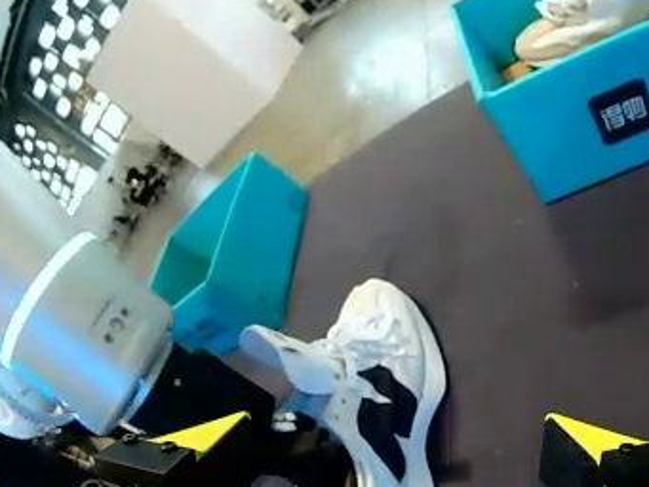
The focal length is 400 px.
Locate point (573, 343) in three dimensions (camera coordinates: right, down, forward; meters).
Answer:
(0.194, 0.078, 0.263)

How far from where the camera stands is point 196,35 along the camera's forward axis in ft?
15.831

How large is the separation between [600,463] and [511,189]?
39.0cm

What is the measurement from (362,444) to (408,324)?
0.421ft

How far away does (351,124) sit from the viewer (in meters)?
3.093

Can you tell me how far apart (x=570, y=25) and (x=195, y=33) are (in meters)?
5.581

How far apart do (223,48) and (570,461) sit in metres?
5.965

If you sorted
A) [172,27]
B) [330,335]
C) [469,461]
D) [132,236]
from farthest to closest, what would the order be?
[132,236], [172,27], [330,335], [469,461]

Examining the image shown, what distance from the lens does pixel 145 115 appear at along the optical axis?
5.747 m

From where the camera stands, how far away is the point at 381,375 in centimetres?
32.1

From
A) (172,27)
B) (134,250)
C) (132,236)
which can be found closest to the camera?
(172,27)

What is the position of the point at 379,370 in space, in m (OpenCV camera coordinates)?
(0.045, 0.107, 0.325)

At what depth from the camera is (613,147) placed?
282mm

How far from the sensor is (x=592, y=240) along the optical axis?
0.295m

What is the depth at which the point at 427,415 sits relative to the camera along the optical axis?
12.39 inches

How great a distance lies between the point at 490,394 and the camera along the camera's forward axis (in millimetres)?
296

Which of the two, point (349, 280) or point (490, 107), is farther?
point (349, 280)

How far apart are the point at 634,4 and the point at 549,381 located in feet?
1.441

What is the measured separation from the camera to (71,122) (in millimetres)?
6545

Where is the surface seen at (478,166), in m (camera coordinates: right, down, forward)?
(0.188, -0.099, 0.464)

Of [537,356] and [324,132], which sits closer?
[537,356]

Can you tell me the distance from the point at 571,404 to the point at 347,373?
0.180 meters

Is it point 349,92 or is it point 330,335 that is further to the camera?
point 349,92
